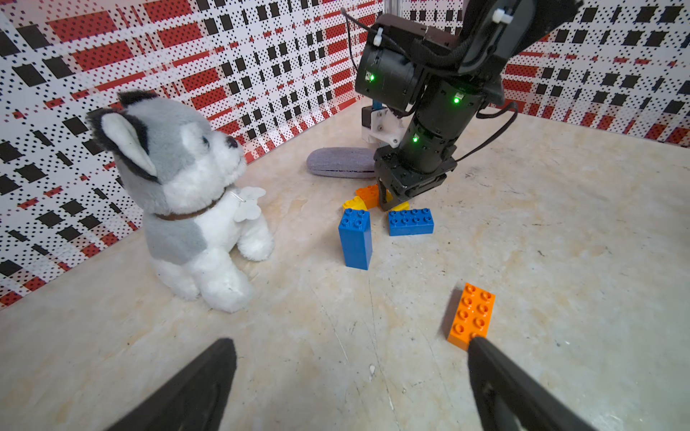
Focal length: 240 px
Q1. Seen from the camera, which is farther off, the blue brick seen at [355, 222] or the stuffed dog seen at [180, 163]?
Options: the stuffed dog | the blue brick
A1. the blue brick

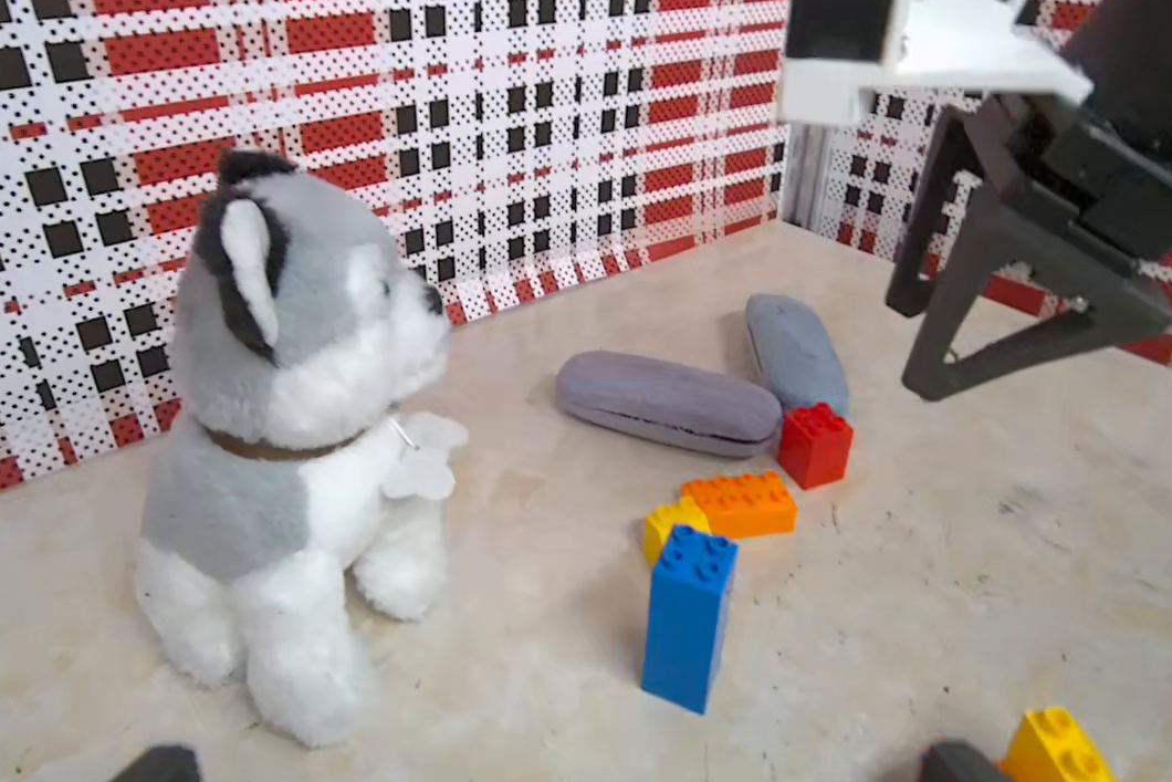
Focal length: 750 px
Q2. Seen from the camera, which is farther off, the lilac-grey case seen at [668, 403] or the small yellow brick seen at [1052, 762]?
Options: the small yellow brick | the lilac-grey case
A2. the lilac-grey case

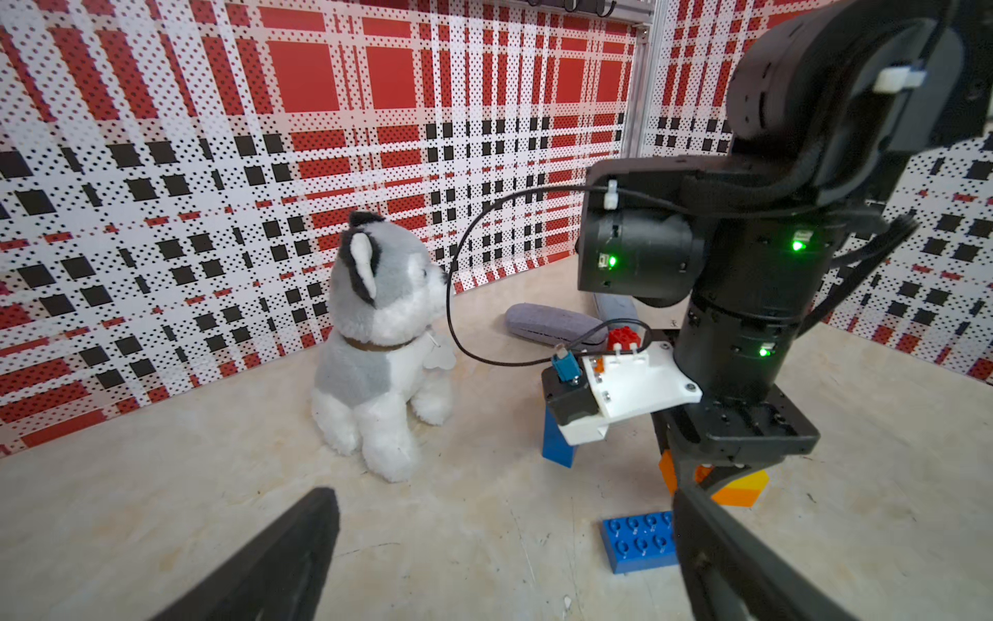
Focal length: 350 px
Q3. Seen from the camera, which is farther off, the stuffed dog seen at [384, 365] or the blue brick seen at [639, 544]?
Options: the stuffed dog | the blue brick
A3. the stuffed dog

